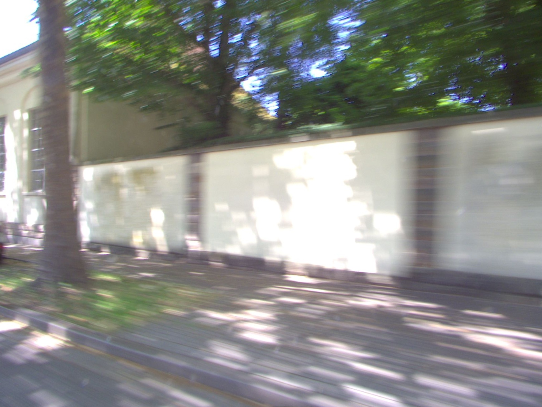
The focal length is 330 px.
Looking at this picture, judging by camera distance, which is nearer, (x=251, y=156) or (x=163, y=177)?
(x=251, y=156)

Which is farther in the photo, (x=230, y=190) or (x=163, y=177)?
(x=163, y=177)

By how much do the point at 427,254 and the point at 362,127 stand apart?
2432mm

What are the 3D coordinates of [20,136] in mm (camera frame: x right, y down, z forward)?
(-10473, -2682, 14221)

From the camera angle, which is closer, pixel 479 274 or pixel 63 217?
pixel 479 274

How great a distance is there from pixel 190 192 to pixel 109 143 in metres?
6.47

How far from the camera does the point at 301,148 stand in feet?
22.4

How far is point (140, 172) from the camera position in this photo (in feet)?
32.2

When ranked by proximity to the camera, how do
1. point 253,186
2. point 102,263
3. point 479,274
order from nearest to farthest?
1. point 479,274
2. point 253,186
3. point 102,263

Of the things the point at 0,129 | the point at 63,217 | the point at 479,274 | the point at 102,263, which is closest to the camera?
the point at 479,274

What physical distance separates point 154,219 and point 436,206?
7285mm

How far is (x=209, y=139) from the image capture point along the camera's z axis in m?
8.68

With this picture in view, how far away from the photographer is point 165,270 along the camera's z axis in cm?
764

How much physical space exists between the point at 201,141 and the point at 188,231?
7.33 feet

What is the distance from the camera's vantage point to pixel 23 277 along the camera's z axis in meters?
7.10

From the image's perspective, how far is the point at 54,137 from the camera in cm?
549

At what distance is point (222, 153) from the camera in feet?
26.4

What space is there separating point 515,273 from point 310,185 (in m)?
3.64

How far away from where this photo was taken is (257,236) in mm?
7436

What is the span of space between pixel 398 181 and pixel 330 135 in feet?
5.01

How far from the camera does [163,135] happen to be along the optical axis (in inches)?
602

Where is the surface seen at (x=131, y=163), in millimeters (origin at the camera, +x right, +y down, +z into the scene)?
(-4173, -1134, 10072)

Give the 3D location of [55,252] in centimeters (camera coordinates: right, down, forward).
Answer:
(-362, 79, 567)
